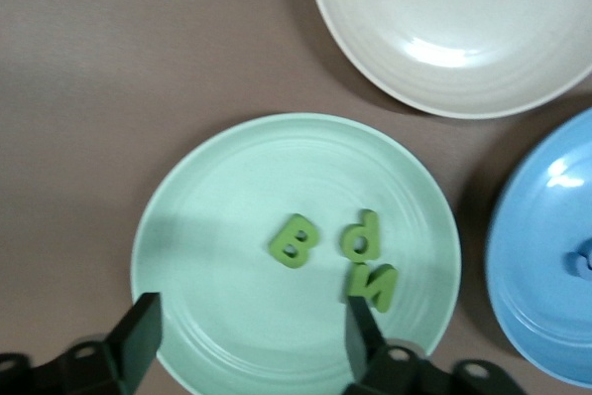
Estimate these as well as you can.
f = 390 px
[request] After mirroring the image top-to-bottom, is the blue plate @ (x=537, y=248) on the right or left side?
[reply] right
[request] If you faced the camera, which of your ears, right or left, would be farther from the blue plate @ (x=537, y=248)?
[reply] right
